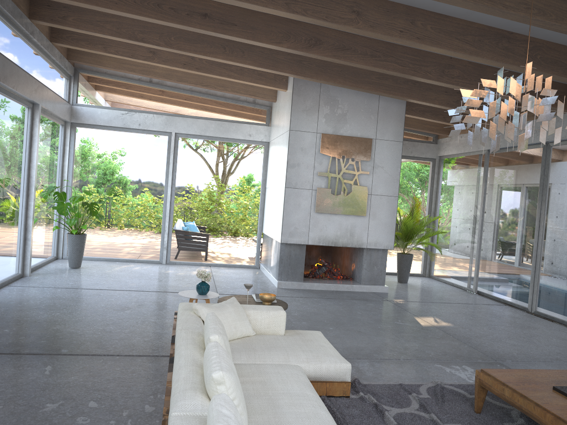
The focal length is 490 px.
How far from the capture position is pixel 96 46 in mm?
8061

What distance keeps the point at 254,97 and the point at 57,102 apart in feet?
11.8

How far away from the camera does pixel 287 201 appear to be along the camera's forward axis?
8.30 metres

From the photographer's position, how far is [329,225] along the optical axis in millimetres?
8453

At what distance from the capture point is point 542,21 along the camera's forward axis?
447 centimetres

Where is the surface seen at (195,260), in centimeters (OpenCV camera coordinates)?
(-182, 99, 1018)

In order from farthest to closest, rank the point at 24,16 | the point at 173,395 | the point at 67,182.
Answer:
the point at 67,182
the point at 24,16
the point at 173,395

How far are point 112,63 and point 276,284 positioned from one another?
511 centimetres

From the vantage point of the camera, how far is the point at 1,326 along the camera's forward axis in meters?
5.01

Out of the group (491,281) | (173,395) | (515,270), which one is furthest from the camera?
(491,281)

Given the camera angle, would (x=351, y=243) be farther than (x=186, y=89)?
No

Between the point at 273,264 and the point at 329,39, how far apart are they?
13.7ft

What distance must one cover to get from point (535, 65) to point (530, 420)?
4.05 meters

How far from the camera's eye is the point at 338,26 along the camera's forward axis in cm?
535

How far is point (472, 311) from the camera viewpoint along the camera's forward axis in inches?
302

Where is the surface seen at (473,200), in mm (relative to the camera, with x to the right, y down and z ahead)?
(3717, -244, 9624)

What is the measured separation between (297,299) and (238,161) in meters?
3.80

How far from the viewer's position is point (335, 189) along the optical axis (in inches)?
331

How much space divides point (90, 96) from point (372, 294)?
6.59m

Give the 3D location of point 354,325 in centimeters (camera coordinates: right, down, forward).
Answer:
(89, 143, 621)

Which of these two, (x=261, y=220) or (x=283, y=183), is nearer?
(x=283, y=183)

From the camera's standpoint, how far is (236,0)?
5085mm
